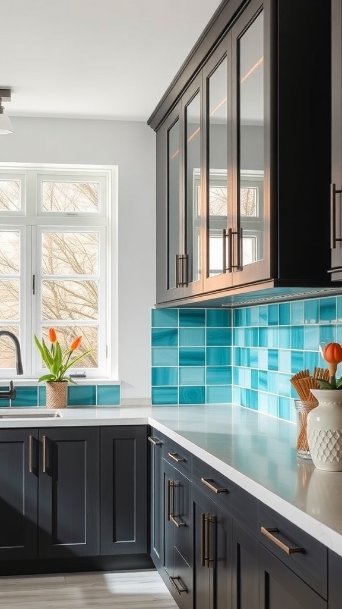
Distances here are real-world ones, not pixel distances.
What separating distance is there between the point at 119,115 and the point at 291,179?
2.26m

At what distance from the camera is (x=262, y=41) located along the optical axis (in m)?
2.36

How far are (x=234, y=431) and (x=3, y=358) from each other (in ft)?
5.99

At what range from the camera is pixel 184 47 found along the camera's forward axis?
3.28 metres

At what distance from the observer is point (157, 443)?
3.51 metres

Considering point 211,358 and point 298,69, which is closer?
point 298,69

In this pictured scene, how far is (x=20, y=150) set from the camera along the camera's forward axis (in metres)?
4.29

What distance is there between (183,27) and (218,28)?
0.26 m

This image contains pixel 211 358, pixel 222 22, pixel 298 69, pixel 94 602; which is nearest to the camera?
pixel 298 69

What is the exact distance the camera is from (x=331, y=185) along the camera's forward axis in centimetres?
192

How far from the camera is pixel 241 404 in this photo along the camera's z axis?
13.6 feet

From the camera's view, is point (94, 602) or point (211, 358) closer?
point (94, 602)

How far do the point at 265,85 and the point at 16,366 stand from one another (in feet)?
7.62

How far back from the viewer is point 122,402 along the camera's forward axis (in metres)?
4.34

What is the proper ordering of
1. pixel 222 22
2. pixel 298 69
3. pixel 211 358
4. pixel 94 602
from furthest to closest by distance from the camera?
pixel 211 358, pixel 94 602, pixel 222 22, pixel 298 69

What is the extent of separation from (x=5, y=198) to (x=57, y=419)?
1.47 meters

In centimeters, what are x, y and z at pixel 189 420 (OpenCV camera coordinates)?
(9, 54, 348)

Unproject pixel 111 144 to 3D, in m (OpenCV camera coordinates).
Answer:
(-0.35, -0.94, 4.40)

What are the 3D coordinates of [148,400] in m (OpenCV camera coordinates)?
(-0.13, 0.56, 4.36)

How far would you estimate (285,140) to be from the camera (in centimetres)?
227

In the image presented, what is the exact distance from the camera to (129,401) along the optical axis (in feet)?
14.3

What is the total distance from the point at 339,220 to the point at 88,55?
1.87m
